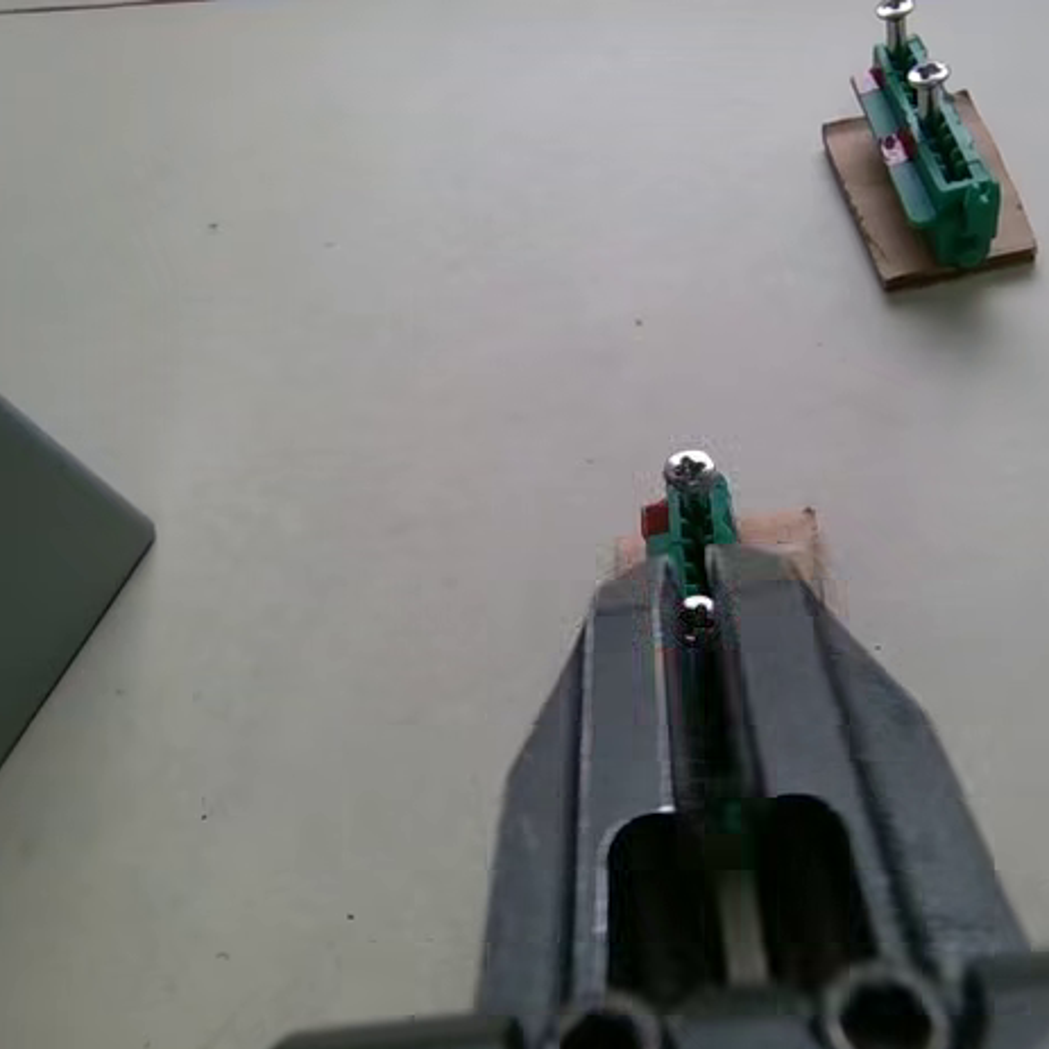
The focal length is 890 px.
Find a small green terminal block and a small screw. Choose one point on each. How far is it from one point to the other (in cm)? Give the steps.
Small green terminal block: pixel (945, 186), depth ~ 13.1 cm
Small screw: pixel (927, 78), depth ~ 13.7 cm
Gap across the image ~ 2.0 cm
Depth gap = 13.7 - 13.1 = 0.6 cm
Straight-line distance = sqrt(gap across the image**2 + depth gap**2) = sqrt(2.0**2 + 0.6**2) = 2.1 cm
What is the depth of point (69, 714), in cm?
13.0
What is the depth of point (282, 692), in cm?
12.4
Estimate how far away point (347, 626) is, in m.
0.127
